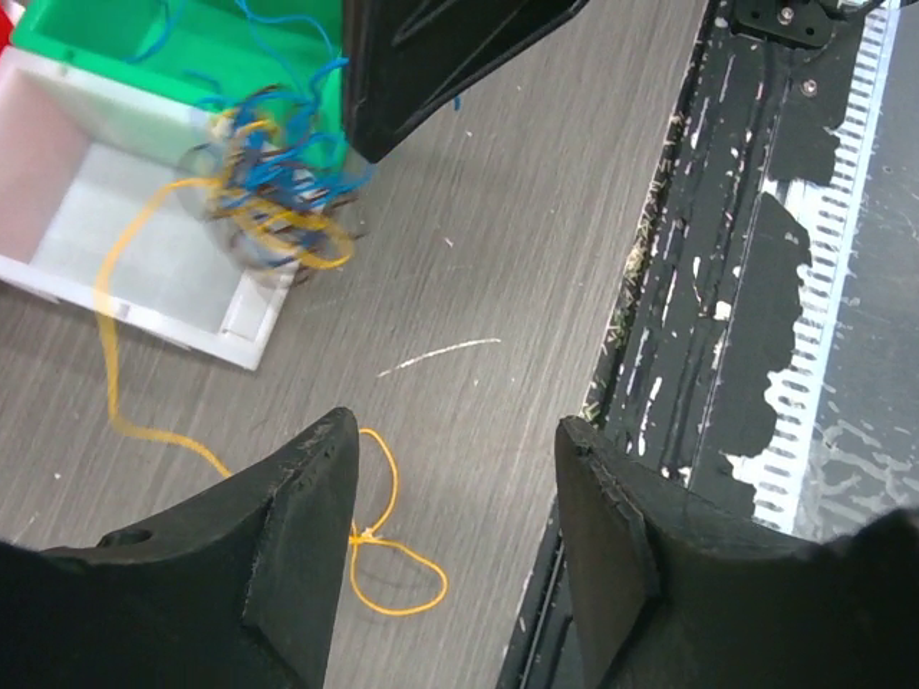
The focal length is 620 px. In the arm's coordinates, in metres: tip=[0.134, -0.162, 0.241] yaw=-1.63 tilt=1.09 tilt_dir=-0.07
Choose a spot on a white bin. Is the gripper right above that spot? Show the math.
White bin: pixel (72, 142)
Where the gripper would land: (450, 461)
Offset right in the picture ~ -0.241 m
Offset up in the picture ~ 0.198 m
Picture right, in the arm's axes = (cos(yaw), sin(yaw)) = (cos(-1.63), sin(-1.63)) = (-0.059, -0.998)
Picture up, in the arm's axes = (-sin(yaw), cos(yaw)) = (0.998, -0.059)
Move = offset right * picture right + offset up * picture up = -0.241 * (-0.059, -0.998) + 0.198 * (0.998, -0.059) = (0.212, 0.229) m
Target = tip + move = (0.134, -0.162) + (0.212, 0.229) = (0.346, 0.067) m
Distance to move = sqrt(0.212**2 + 0.229**2) = 0.312 m
Lined up (within 0.02 m)? 0.312 >= 0.02, so no
